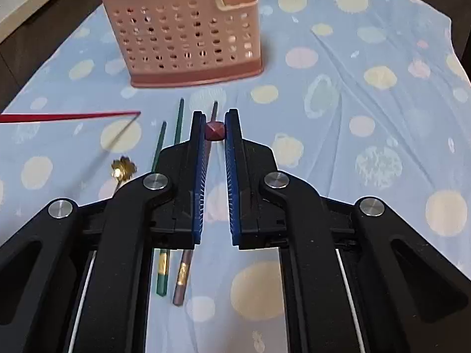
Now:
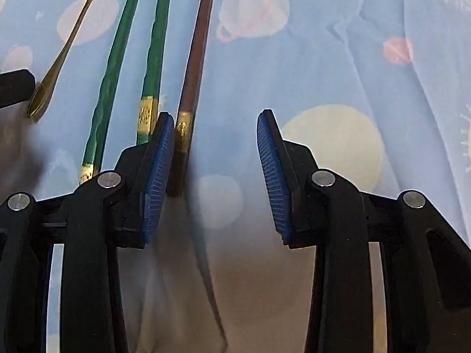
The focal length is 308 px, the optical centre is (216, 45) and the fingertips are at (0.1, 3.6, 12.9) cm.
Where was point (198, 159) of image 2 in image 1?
[191, 288]
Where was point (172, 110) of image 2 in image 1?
[177, 257]
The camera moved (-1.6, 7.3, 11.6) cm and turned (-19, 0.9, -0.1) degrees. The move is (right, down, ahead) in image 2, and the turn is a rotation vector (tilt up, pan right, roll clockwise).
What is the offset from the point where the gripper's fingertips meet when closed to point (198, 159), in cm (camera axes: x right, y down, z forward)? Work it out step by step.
Match in image 1: (191, 288)
Lens distortion: too large to triangulate
Depth ≈ 13.2 cm
Right of the camera ≈ -0.8 cm
Down from the camera ≈ 5.1 cm
From the fingertips = (right, down, depth) − fingertips = (-0.8, 5.1, 13.2) − (0.1, 3.6, 12.9) = (-0.9, 1.5, 0.3) cm
Between the fingers? maybe
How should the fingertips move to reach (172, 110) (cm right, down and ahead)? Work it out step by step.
Match in image 1: (177, 257)
Lens distortion: too large to triangulate
Depth ≈ 14.8 cm
Right of the camera = (x − centre x) × depth / focal length = (172 − 216) × 14.8 / 308 = -2.1 cm
Down from the camera = (y − centre y) × depth / focal length = (110 − 45) × 14.8 / 308 = 3.1 cm
From the fingertips = (right, down, depth) − fingertips = (-2.1, 3.1, 14.8) − (0.1, 3.6, 12.9) = (-2.2, -0.5, 1.9) cm
Between the fingers? no
